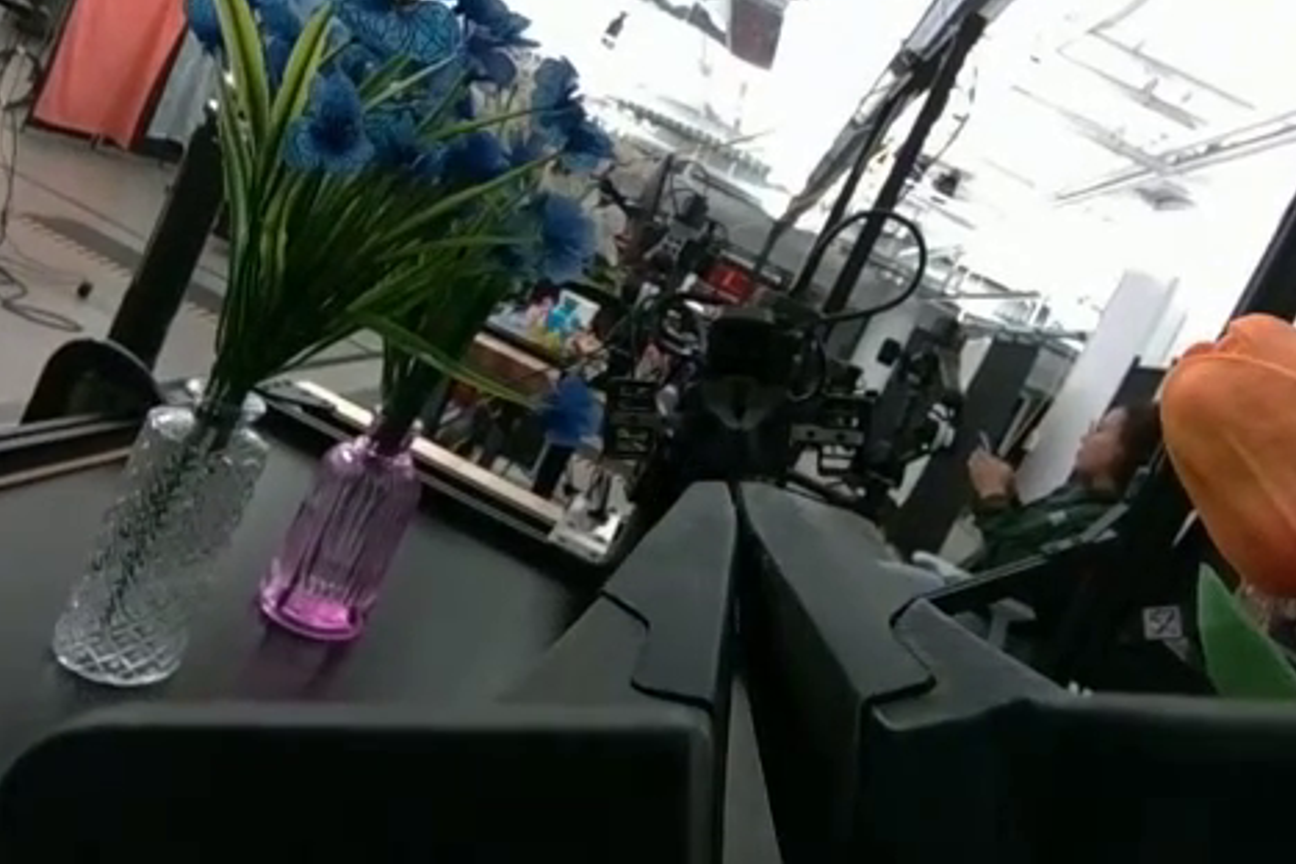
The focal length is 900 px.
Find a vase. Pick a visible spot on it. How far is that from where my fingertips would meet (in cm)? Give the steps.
Where the fingertips would meet: at (742, 529), depth ~ 11.0 cm
Vase: at (195, 466), depth ~ 38.6 cm
Forward = object depth - fingertip depth = 38.6 - 11.0 = 27.6 cm
Right of the fingertips ~ -21.1 cm
Down from the fingertips ~ 2.2 cm
Straight-line distance = sqrt(forward**2 + right**2 + down**2) = sqrt(27.6**2 + (-21.1)**2 + 2.2**2) = 34.8 cm
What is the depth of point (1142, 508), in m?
0.720
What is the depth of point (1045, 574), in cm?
74.5
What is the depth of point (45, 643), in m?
0.393
